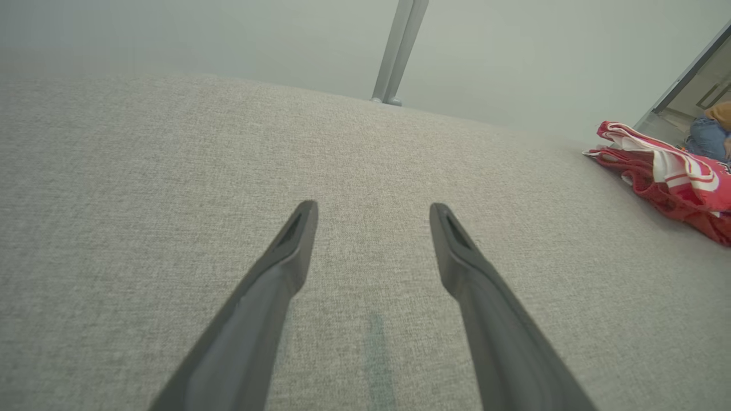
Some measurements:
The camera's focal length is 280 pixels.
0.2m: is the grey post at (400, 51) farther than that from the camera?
Yes
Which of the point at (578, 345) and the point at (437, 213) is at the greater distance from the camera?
The more distant is the point at (578, 345).
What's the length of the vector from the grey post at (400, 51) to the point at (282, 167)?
It comes to 0.53m.
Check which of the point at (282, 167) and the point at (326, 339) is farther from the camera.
The farther one is the point at (282, 167).
